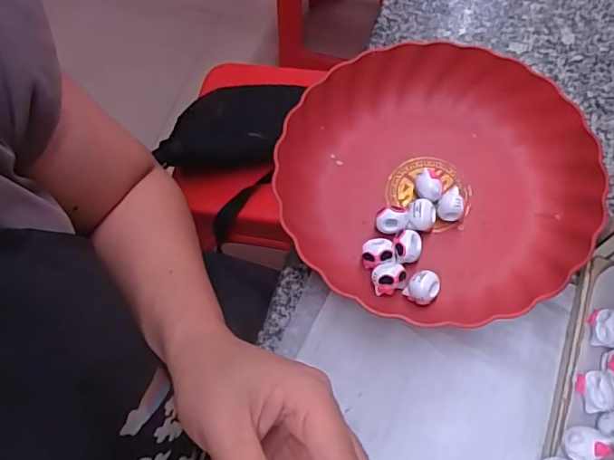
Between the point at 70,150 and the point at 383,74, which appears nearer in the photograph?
the point at 70,150

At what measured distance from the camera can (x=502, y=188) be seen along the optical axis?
43.5 centimetres

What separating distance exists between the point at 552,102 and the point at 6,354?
1.363 ft

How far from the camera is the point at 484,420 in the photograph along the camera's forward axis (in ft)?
1.15

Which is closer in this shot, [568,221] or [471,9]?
[568,221]

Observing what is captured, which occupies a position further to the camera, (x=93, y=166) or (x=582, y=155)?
(x=582, y=155)

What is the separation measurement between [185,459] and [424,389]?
0.585 feet

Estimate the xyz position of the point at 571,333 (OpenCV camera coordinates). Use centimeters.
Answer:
(19.4, 7.6, 37.0)

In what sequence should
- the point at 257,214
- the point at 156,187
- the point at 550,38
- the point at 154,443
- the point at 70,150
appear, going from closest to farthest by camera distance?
the point at 70,150
the point at 154,443
the point at 156,187
the point at 550,38
the point at 257,214

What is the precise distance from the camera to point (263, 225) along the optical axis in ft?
2.41

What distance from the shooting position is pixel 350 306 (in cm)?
39.7

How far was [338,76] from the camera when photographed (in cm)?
43.5

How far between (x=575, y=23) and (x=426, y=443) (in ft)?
1.38

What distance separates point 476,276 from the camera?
39.3 cm

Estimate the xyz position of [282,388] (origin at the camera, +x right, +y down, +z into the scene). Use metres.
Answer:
(-0.010, 0.064, 0.204)

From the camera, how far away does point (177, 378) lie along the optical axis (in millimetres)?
225

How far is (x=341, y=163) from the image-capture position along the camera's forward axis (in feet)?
1.48

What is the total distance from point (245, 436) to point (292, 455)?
37 millimetres

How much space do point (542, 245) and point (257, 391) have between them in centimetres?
28.3

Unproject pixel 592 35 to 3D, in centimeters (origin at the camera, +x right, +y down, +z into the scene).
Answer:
(27.7, -18.8, 49.0)

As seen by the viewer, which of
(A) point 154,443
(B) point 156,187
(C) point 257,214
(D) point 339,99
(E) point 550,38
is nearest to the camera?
(A) point 154,443

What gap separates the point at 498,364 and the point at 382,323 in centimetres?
8.7

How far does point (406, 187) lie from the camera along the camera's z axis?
0.43 meters
